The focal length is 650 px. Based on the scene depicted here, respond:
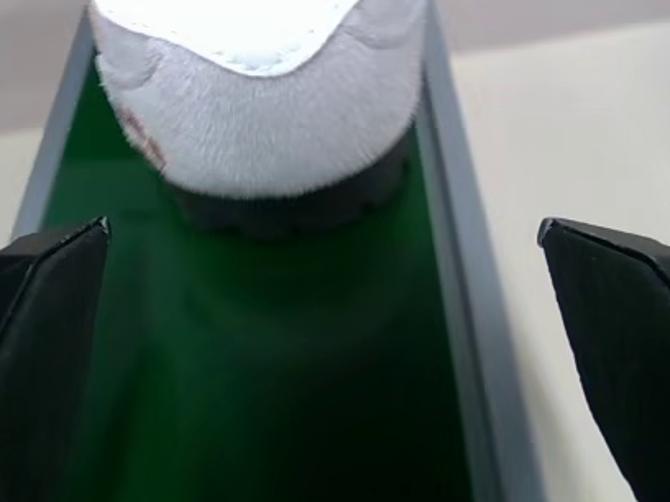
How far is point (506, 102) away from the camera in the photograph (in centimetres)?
21.0

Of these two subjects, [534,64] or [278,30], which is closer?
[278,30]

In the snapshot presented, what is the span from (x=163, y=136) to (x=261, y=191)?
0.023 meters

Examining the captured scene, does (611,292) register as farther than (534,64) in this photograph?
No

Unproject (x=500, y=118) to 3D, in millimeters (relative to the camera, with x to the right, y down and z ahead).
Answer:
(51, -41, 206)

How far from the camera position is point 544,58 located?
0.223 meters

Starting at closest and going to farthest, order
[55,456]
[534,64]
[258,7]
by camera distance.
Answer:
[55,456], [258,7], [534,64]

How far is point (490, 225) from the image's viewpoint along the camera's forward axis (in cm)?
18.0

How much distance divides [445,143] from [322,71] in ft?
0.290

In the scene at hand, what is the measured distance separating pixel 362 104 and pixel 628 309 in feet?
0.203

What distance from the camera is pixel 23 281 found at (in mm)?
71

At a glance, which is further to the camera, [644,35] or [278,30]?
[644,35]

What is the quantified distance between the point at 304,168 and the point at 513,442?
7.4 centimetres

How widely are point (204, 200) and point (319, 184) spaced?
0.098ft

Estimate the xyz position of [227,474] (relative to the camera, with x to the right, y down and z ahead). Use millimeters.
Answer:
(-21, 44, 128)

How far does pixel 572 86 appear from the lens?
214mm

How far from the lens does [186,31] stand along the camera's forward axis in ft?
0.366

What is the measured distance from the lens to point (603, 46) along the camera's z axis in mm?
226

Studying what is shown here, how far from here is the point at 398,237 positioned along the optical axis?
0.169m

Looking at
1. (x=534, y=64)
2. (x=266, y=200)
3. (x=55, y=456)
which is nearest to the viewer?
(x=55, y=456)

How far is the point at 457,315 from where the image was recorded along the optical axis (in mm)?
160

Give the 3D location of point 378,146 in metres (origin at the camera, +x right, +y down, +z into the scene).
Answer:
(0.009, -0.021, 0.133)
